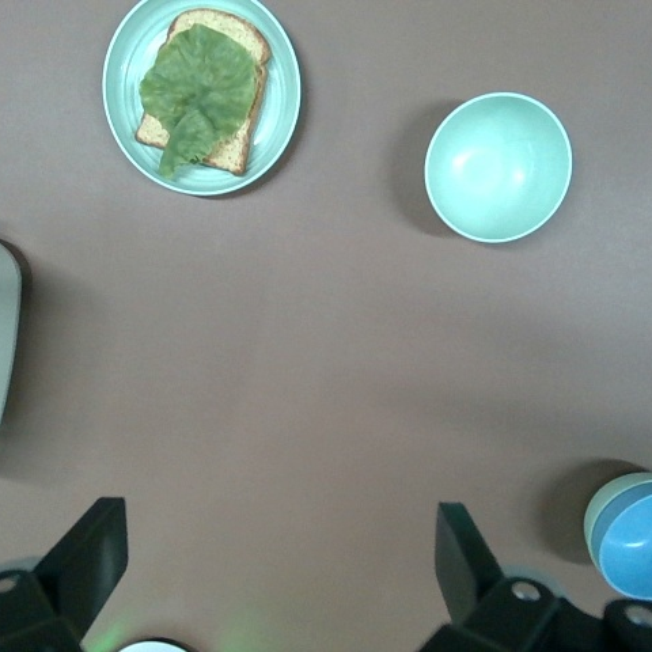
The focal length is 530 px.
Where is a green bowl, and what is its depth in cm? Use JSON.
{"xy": [499, 159], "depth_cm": 52.7}
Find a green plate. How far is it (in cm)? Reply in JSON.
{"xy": [140, 34], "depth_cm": 52.3}
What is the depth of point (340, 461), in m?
0.617
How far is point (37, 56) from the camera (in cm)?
54.4
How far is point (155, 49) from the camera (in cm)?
52.7
